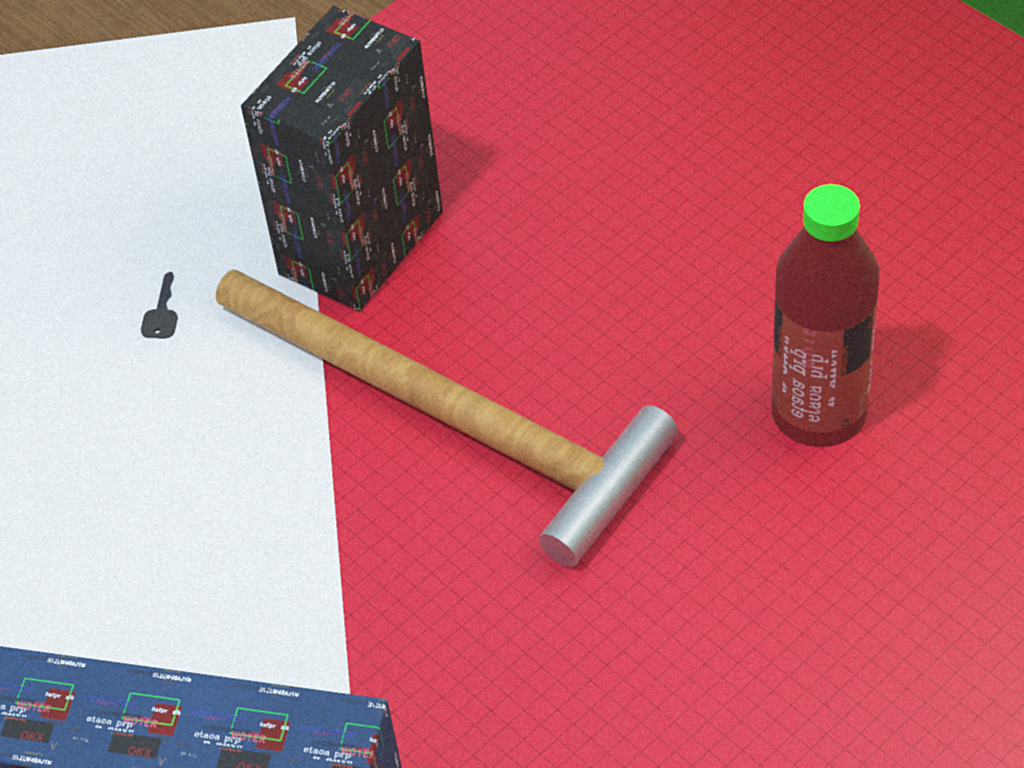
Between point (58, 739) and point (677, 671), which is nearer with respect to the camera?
point (58, 739)

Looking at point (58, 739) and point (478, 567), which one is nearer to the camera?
point (58, 739)

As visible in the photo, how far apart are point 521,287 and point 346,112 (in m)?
0.184

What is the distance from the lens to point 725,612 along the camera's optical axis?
134.6 cm

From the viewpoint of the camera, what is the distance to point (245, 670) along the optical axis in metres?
1.342

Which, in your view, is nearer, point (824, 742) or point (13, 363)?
point (824, 742)

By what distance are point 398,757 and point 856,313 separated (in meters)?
0.364

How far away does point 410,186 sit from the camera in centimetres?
149.1

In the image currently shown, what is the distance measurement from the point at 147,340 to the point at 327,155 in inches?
7.79

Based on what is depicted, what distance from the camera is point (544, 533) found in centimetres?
135.8

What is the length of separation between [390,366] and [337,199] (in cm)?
10.8

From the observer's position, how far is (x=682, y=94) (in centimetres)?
160.1

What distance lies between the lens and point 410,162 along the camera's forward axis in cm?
147.8

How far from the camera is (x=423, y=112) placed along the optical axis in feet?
4.810

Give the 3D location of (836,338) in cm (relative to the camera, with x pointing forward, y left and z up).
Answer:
(133.1, -18.4, 2.6)

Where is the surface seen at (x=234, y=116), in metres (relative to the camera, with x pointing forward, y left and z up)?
(1.615, 0.191, 0.184)

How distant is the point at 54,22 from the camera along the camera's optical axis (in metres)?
2.583
